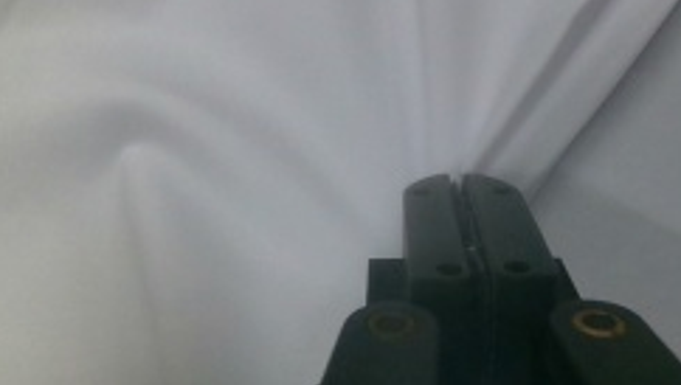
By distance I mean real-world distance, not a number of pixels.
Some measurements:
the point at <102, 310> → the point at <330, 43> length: 8.3 centimeters
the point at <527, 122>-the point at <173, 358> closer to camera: the point at <527, 122>
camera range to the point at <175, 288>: 13.6 centimeters
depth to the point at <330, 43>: 13.3 centimeters
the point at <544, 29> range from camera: 10.7 centimeters
